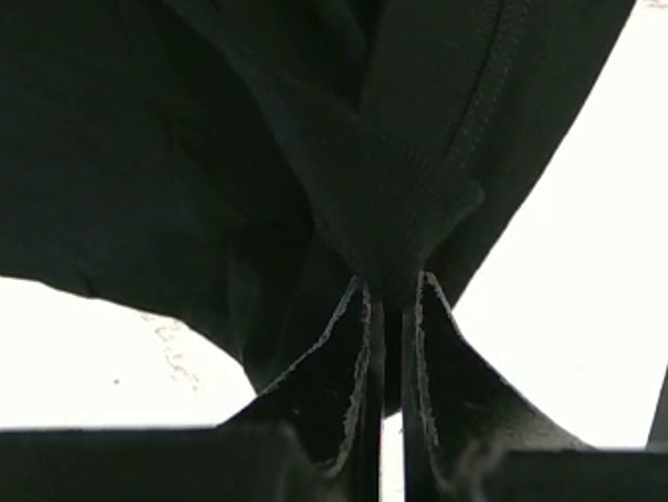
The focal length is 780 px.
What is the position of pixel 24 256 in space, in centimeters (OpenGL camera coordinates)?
(-9.4, -0.1, -24.8)

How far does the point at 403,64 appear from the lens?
17.2cm

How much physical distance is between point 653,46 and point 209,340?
157 millimetres

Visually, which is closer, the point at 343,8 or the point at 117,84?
the point at 343,8

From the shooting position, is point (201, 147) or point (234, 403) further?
point (234, 403)

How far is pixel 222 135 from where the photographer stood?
0.706 ft

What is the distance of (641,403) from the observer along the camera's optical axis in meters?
0.233

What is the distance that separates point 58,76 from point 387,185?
11.5 cm

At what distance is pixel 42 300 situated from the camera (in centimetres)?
25.9

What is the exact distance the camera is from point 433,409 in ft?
0.277

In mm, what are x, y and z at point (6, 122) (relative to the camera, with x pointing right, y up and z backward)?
(-92, 37, -226)

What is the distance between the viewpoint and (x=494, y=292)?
228 millimetres

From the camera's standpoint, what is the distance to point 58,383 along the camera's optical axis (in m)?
0.270

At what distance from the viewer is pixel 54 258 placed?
24.6 centimetres

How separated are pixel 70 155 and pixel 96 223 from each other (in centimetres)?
2.1

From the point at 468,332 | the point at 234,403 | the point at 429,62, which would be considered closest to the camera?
the point at 429,62

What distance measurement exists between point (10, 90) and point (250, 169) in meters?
0.070

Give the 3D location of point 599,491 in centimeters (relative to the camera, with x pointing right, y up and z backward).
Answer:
(1.1, -1.0, -3.3)

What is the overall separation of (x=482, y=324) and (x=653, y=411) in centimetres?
5.9

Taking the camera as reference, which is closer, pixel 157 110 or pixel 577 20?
pixel 577 20

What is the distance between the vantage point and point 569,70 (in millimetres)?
187

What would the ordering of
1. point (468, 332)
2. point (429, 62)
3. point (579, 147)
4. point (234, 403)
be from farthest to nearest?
point (234, 403), point (468, 332), point (579, 147), point (429, 62)

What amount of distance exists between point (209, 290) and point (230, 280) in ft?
0.034
